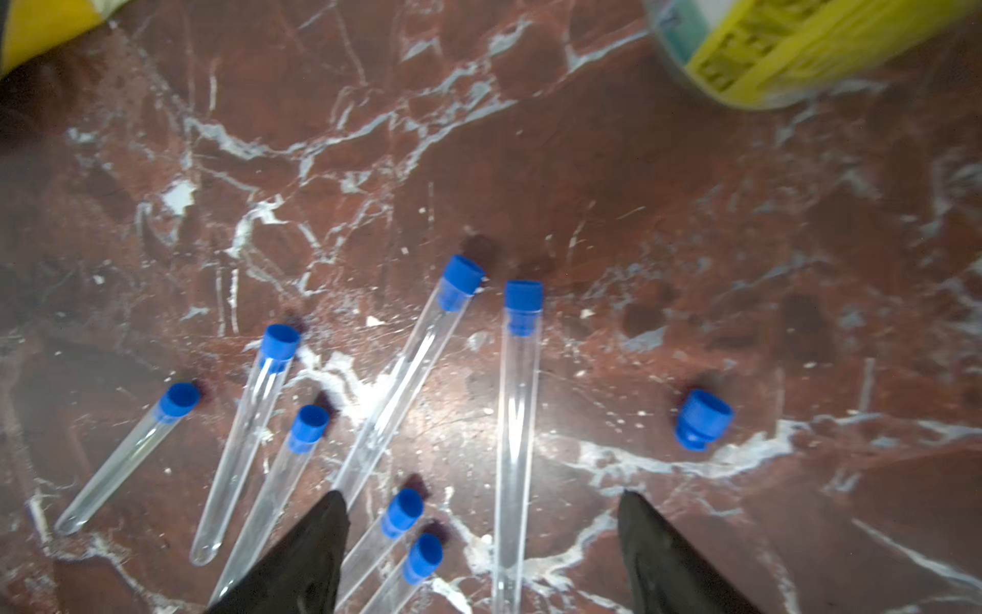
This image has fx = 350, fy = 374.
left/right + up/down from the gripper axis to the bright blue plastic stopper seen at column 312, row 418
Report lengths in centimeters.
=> Left by 8.5 cm, down by 3.6 cm.
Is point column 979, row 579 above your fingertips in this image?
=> No.
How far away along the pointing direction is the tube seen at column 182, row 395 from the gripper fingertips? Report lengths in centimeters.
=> 8.7 cm.
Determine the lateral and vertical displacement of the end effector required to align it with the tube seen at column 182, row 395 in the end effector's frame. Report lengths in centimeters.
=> Left by 16.6 cm, down by 3.7 cm.
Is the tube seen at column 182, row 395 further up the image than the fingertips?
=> Yes.
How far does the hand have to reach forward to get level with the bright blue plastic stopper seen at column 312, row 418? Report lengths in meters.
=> 0.069 m.
